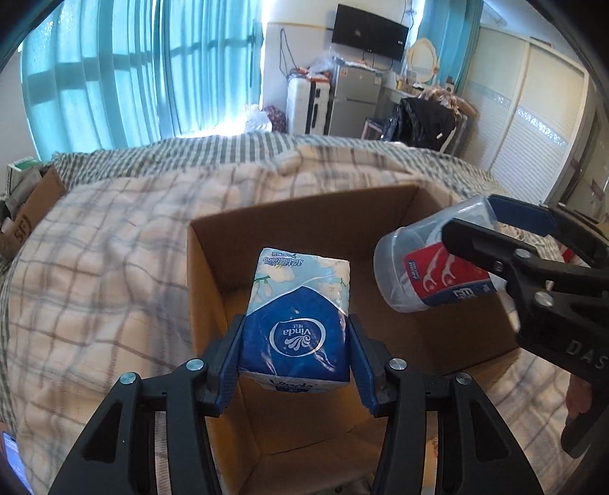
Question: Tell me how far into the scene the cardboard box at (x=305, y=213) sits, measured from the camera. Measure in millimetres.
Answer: 187 millimetres

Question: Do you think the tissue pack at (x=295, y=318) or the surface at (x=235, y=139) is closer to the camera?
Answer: the tissue pack at (x=295, y=318)

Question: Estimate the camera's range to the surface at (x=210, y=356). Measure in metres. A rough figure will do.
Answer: 0.08 metres

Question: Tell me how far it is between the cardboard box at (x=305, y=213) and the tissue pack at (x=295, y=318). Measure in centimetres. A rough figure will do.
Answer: 10 centimetres

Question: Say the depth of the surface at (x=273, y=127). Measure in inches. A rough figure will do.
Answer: 66 inches

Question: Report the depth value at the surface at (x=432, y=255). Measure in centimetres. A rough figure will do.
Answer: 12 centimetres

